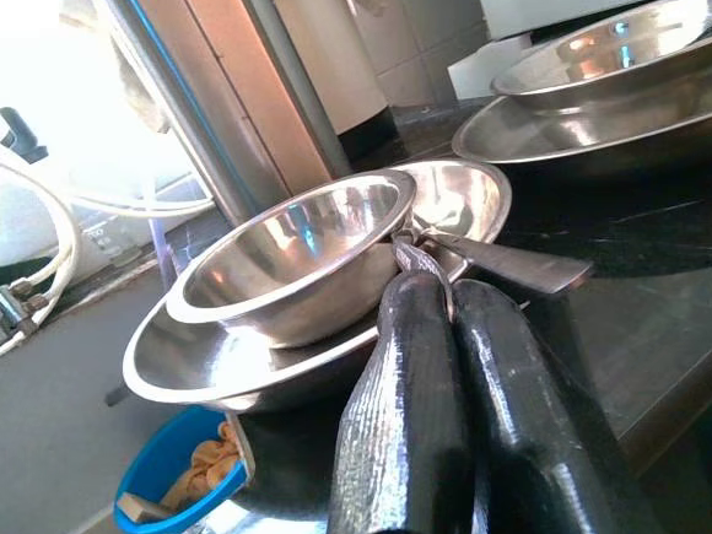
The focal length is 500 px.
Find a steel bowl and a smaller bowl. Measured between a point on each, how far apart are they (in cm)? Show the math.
Steel bowl: pixel (211, 365), depth ≈ 23.0 cm
Smaller bowl: pixel (263, 262), depth ≈ 24.8 cm
Difference across the image ≈ 5.2 cm
Depth difference = 24.8 − 23.0 = 1.8 cm
Distance = √(difference across the image² + depth difference²) = √(5.2² + 1.8²) = 5.5 cm
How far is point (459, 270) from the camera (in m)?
0.14
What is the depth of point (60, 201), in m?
0.46
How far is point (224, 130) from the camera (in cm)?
35.6
